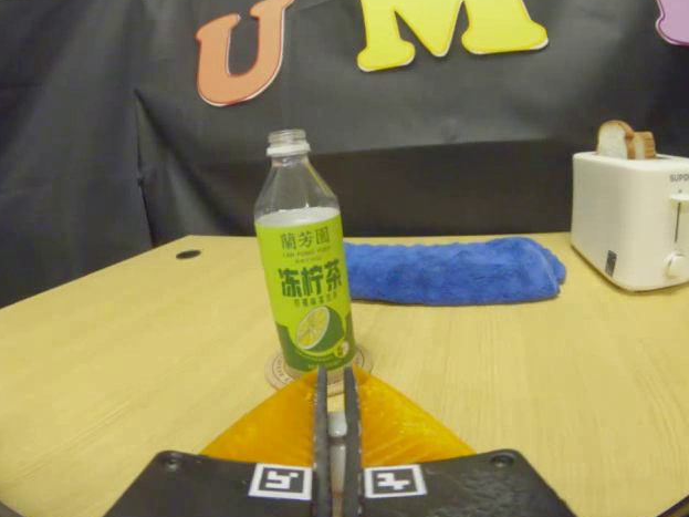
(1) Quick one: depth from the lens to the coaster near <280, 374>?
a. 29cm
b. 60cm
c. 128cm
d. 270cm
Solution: a. 29cm
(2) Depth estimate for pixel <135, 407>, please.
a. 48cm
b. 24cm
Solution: b. 24cm
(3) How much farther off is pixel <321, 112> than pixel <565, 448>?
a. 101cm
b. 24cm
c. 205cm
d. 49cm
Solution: d. 49cm
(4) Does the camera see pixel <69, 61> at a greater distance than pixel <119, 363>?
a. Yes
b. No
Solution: a. Yes
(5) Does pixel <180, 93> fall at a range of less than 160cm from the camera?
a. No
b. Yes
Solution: b. Yes
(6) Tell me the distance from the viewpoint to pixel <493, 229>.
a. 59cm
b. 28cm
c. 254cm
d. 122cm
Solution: a. 59cm
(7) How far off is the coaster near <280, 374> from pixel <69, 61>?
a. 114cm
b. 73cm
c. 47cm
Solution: a. 114cm
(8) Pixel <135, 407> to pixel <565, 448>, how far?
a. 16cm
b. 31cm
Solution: b. 31cm
